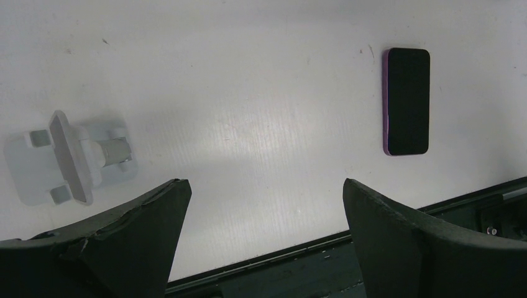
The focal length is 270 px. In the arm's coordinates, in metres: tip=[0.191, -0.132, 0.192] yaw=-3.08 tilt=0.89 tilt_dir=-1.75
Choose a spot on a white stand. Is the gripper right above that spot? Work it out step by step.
White stand: at (68, 158)
Going straight down, the gripper lands at: (224, 164)
Error right in the image ≈ -0.115 m
Error up in the image ≈ 0.013 m
Image right, in the arm's axes = (cos(yaw), sin(yaw)) = (cos(-3.08), sin(-3.08)) = (-0.998, -0.062)
Image up, in the arm's axes = (-sin(yaw), cos(yaw)) = (0.062, -0.998)
Move = error right * image right + error up * image up = -0.115 * (-0.998, -0.062) + 0.013 * (0.062, -0.998) = (0.116, -0.006) m
Goal = tip + move = (0.191, -0.132) + (0.116, -0.006) = (0.307, -0.138) m
Length of the move = sqrt(0.116^2 + (-0.006)^2) = 0.116 m
Lined up (within 0.02 m)? 0.116 >= 0.02, so no
